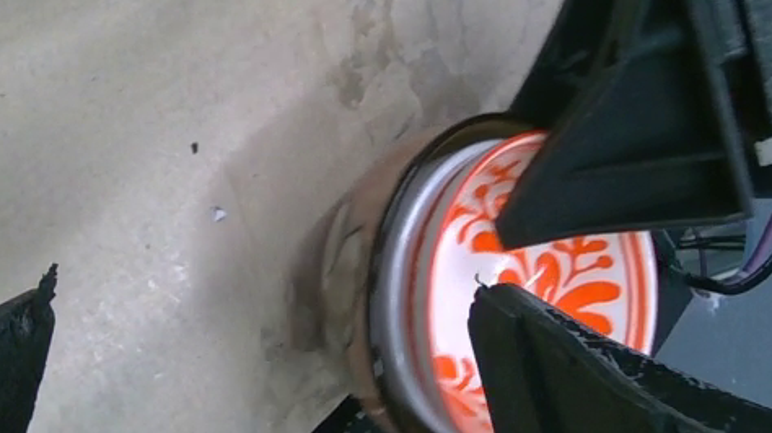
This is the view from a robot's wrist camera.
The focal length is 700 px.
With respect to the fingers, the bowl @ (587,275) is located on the right.
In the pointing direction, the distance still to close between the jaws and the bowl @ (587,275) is 70mm.
